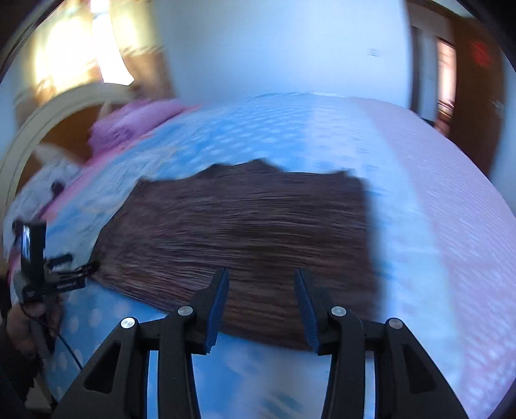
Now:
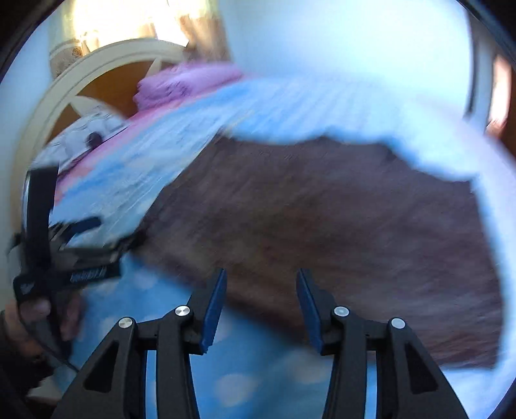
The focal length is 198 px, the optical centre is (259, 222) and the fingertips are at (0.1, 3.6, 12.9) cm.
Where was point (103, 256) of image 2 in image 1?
[74, 274]
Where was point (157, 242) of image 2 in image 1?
[106, 268]
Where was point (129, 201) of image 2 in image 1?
[86, 240]
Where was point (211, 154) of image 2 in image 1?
[133, 197]
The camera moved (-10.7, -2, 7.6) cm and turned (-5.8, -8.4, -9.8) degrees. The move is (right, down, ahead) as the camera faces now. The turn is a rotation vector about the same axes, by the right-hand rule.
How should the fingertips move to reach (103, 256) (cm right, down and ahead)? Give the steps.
Match in image 1: (74, 274)
Lens distortion: too large to triangulate
Depth by eye ~ 12.9 cm
Right of the camera ~ -13.4 cm
Down from the camera ~ 3.0 cm
From the fingertips = (right, down, depth) - fingertips = (-13.4, 3.0, 12.9) - (0.1, 3.6, 12.9) = (-13.5, -0.6, 0.0) cm
Is that point where the fingertips would close? no
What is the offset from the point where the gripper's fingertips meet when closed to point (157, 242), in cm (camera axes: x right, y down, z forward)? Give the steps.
Match in image 1: (106, 268)
Lens distortion: too large to triangulate
Depth by eye ~ 18.8 cm
Right of the camera ~ -10.7 cm
Down from the camera ~ 2.1 cm
From the fingertips = (right, down, depth) - fingertips = (-10.7, 2.1, 18.8) - (0.1, 3.6, 12.9) = (-10.8, -1.5, 5.9) cm
Is that point where the fingertips would close? no
